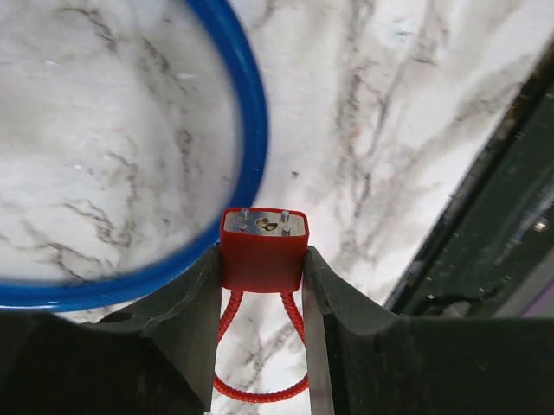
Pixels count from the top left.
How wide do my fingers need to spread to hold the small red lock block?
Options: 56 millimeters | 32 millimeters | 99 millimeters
32 millimeters
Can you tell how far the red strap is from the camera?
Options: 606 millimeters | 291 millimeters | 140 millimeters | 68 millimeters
140 millimeters
